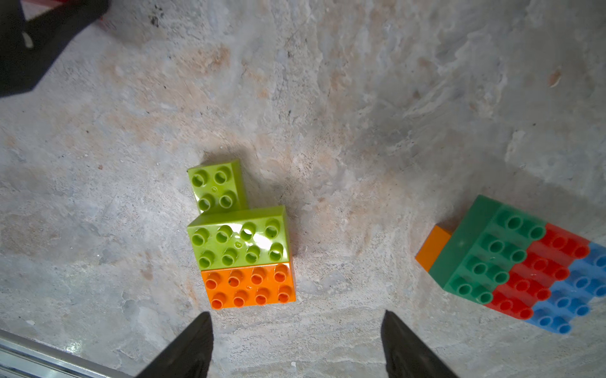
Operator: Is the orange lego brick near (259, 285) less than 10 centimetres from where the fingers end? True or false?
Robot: True
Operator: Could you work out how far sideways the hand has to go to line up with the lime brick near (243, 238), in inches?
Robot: 1.3 inches left
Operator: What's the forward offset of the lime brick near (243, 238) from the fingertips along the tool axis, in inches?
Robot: 2.0 inches
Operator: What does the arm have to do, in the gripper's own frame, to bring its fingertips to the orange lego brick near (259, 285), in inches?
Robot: 1.0 inches left, then 1.1 inches down, then 1.7 inches forward
